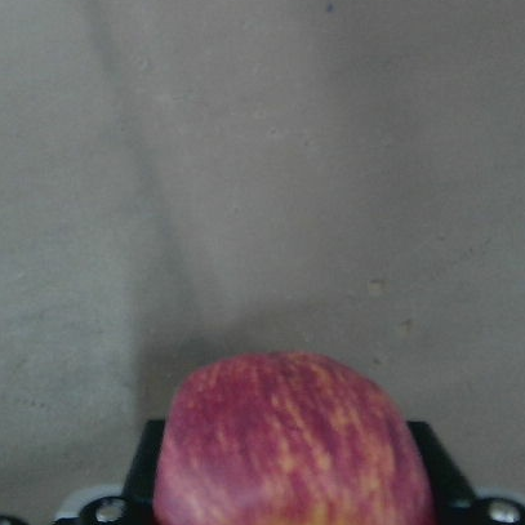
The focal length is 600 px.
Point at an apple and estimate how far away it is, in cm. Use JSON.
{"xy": [292, 468], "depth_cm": 10.1}
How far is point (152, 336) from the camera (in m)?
0.157
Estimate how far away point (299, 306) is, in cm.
15.9
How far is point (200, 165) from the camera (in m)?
0.157
